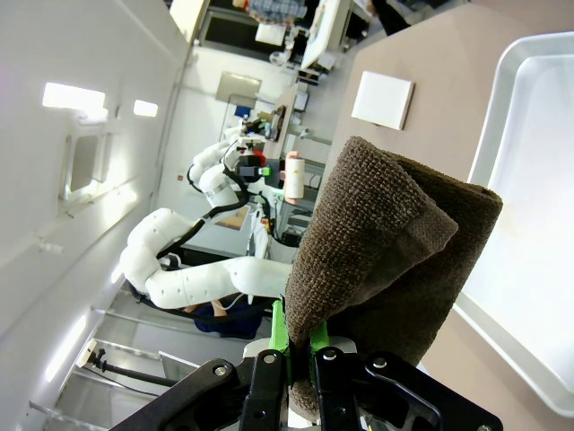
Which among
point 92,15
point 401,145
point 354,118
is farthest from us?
point 92,15

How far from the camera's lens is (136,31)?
2.979 meters

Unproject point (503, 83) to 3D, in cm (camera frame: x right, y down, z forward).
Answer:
(28.3, -18.2, 33.4)

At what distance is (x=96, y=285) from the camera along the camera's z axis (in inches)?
134.94

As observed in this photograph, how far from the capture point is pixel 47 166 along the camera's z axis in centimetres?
208.6

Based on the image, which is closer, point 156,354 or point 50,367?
point 50,367

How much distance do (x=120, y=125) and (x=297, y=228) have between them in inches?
97.64

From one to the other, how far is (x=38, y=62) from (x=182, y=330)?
136.68 inches

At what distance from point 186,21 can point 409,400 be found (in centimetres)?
594.6

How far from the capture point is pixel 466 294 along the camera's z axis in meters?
0.371

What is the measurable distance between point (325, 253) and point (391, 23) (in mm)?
2347

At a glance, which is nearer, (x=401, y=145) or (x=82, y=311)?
(x=401, y=145)

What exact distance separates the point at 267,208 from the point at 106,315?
8.977ft

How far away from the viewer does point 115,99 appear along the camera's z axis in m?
3.027

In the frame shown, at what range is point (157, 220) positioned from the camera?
96.4 centimetres

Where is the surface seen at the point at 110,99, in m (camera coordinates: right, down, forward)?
(-1.837, -1.285, 2.913)

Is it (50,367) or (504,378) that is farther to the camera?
(50,367)

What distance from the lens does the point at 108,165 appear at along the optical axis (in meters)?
3.219

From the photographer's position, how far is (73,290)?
2827 mm

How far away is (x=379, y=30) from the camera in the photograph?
2.881 meters

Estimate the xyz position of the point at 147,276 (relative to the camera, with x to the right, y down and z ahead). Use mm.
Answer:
(-408, 157, 895)

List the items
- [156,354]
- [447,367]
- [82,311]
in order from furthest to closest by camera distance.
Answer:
[156,354], [82,311], [447,367]

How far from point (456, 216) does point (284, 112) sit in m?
2.282
